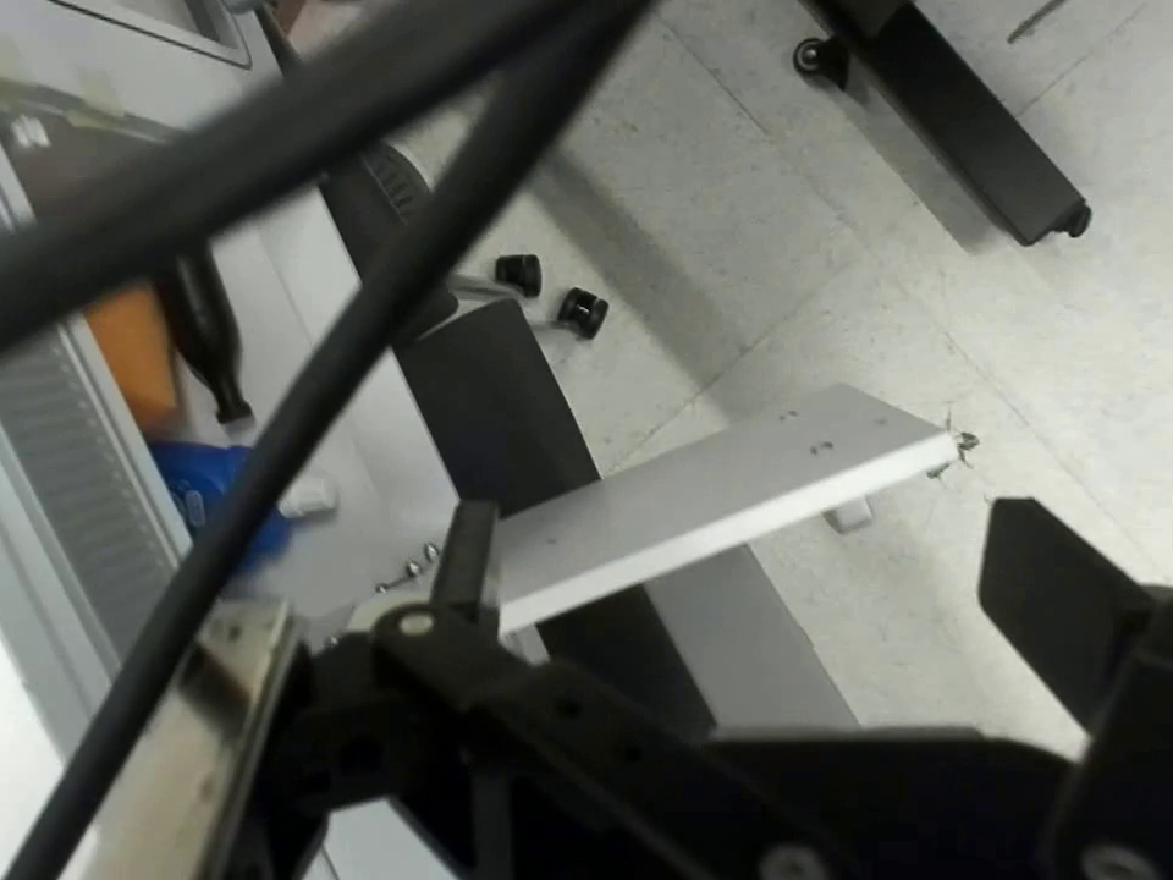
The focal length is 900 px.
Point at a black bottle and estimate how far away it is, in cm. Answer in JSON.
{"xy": [191, 291], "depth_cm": 44.3}
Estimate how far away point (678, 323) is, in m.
1.08
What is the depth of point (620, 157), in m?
1.06
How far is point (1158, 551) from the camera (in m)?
1.04
